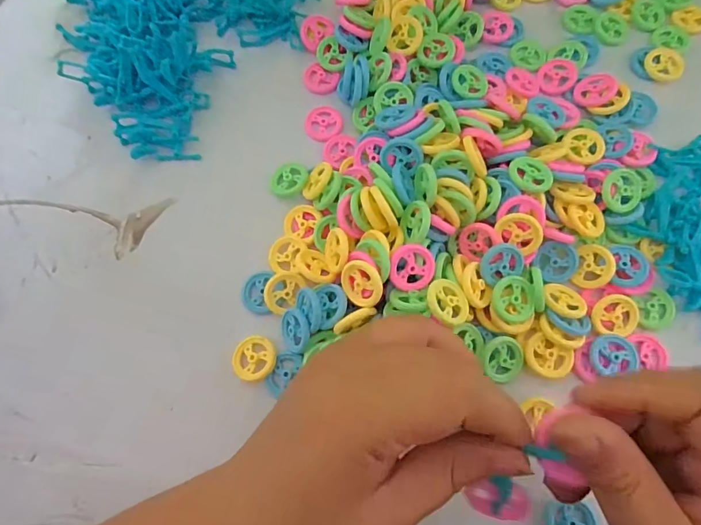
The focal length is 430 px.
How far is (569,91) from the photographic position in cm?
33.1

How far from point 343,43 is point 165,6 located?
0.149 metres

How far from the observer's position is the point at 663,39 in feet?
1.139

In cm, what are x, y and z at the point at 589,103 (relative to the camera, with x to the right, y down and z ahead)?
(18.5, -12.3, 32.2)

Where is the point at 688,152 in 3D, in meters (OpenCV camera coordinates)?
(0.258, -0.084, 0.316)

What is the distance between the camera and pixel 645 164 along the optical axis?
12.12 inches

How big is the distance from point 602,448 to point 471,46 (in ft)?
1.053

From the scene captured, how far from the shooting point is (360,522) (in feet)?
0.505

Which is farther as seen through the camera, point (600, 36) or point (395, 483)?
point (600, 36)

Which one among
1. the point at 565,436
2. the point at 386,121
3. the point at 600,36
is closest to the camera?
the point at 565,436

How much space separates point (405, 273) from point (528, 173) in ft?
0.359

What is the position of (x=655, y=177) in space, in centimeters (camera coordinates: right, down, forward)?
(22.6, -6.3, 30.8)

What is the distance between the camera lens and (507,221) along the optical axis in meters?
0.273

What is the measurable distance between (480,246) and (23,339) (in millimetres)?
320

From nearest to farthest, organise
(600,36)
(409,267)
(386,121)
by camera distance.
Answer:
(409,267)
(386,121)
(600,36)

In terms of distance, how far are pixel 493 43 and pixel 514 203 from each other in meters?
0.163

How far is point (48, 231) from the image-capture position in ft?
1.061

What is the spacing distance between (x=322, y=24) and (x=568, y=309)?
0.301 meters

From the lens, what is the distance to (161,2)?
34.8 centimetres

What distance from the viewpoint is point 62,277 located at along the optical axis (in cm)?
31.6

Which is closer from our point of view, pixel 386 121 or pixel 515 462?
pixel 515 462

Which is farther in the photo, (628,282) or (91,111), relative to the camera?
(91,111)

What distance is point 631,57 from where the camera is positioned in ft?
1.119
